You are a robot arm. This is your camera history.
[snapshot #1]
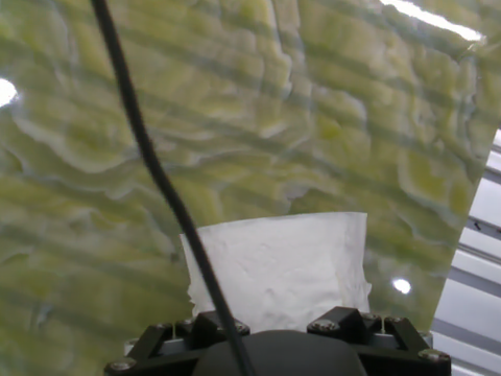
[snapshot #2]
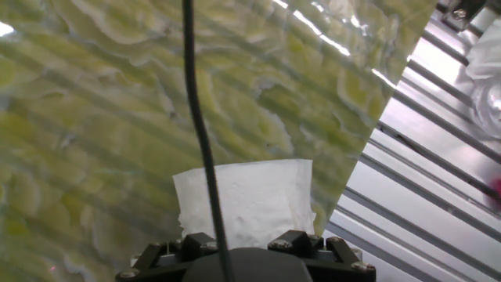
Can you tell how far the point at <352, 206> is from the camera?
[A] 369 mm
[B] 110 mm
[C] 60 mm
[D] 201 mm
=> A
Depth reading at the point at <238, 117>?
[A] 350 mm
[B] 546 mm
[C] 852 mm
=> A
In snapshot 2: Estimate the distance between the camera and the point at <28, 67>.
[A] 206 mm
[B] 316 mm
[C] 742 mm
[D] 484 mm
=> B
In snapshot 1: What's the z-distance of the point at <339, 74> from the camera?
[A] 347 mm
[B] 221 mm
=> A
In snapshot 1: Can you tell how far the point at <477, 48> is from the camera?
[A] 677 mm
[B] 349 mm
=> B
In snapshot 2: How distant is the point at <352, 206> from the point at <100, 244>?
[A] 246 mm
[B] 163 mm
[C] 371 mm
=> A
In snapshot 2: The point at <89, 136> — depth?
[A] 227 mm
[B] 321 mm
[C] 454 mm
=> B
